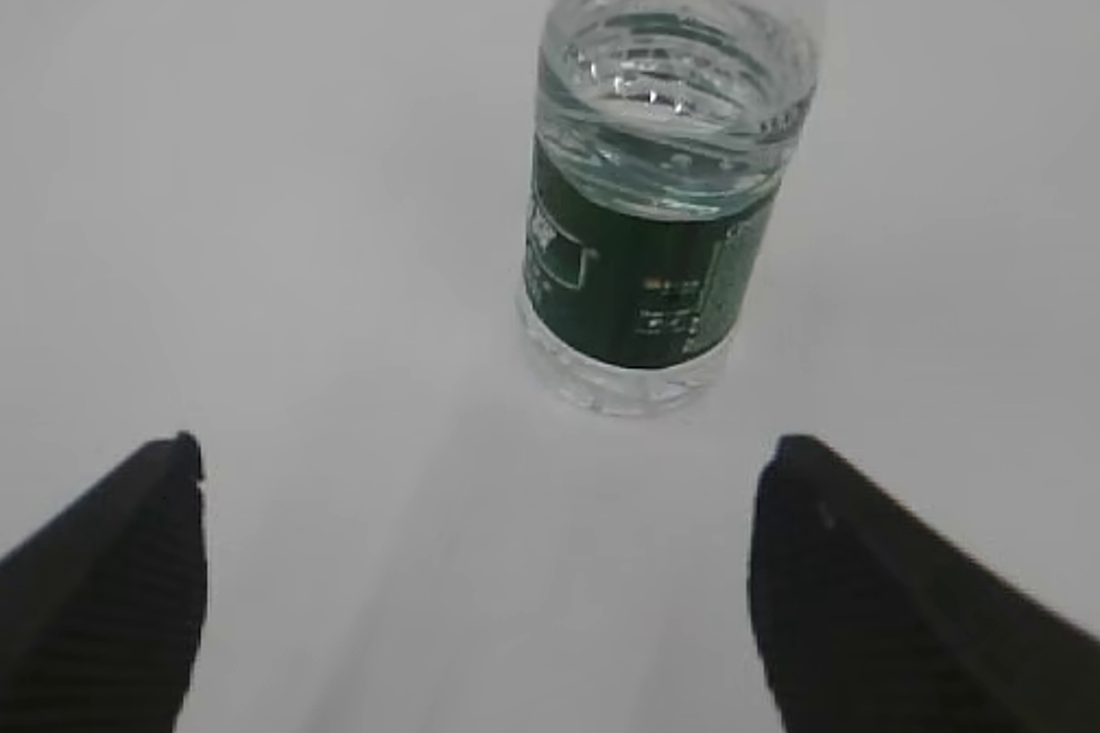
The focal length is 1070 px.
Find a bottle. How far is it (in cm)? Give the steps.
Position in the image: (666, 182)
Opposite edges: (538, 75), (812, 97)
Size in pixels = √((812 − 538)² + (97 − 75)²) = 275 px
Actual size ≈ 5.7 cm
Depth = focal length × actual size ÷ size in pixels = 1070 × 5.7 ÷ 275 = 22.2 cm
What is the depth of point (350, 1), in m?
0.41
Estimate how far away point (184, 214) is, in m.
0.33
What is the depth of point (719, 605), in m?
0.25
